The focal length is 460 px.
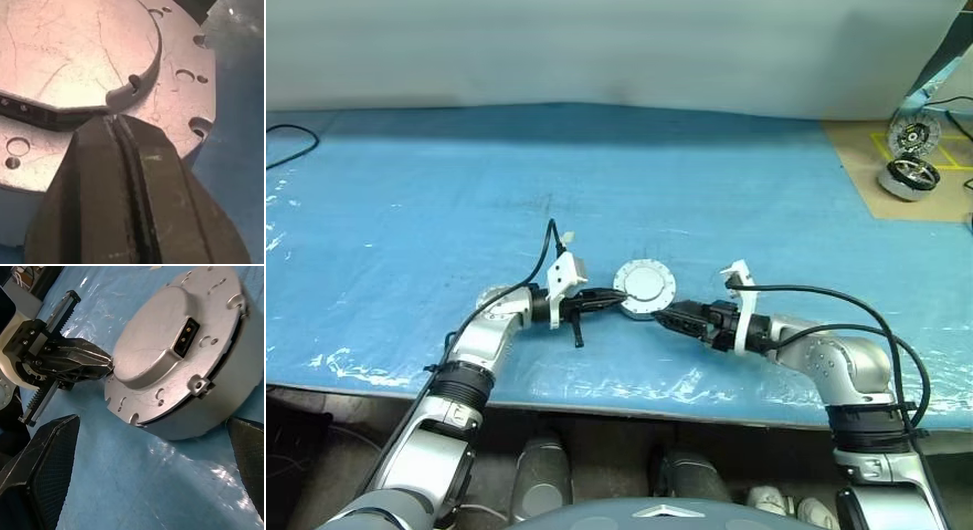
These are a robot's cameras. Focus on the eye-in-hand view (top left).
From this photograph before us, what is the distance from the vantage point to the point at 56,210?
69mm

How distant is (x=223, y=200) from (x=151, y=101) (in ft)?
0.158

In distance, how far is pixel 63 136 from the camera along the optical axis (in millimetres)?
107

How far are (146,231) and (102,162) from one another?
0.051 ft

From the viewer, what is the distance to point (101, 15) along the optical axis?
0.426 feet

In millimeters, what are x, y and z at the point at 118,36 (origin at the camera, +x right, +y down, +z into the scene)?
(-3, -27, 126)

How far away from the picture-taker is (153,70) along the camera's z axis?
0.123 metres

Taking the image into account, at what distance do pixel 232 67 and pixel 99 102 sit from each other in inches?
4.16

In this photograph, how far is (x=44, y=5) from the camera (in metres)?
0.128

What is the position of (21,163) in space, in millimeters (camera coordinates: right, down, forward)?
(-25, 7, 100)

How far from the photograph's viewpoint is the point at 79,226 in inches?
2.57

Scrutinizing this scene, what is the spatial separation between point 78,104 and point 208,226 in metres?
0.050

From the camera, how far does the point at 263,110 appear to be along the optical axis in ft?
0.603

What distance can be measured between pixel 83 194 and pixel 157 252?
0.014 meters

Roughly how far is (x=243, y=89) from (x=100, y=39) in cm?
8.6

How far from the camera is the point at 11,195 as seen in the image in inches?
3.88

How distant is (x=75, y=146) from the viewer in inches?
3.22

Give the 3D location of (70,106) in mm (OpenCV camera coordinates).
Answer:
(-14, -6, 106)
